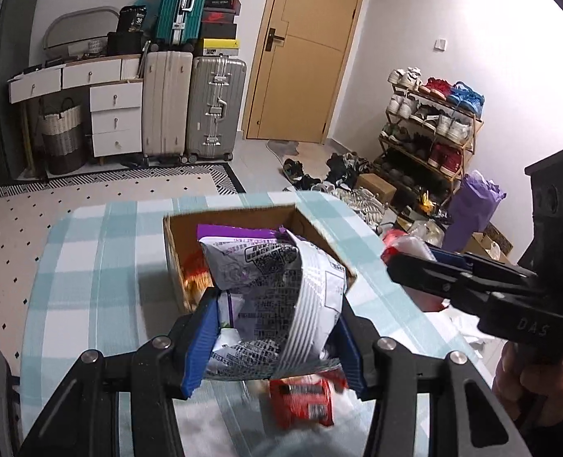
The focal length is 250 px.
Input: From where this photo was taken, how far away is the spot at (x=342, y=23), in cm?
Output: 180.0 centimetres.
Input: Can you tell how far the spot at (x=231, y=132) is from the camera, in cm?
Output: About 162.8 centimetres.
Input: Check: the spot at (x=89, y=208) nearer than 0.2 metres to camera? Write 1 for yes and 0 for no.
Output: 0
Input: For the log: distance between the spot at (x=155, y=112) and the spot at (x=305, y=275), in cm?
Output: 163.2 centimetres or so.
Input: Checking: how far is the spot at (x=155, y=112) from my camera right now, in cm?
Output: 131.8 centimetres.
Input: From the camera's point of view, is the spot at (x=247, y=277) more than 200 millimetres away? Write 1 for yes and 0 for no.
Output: 0
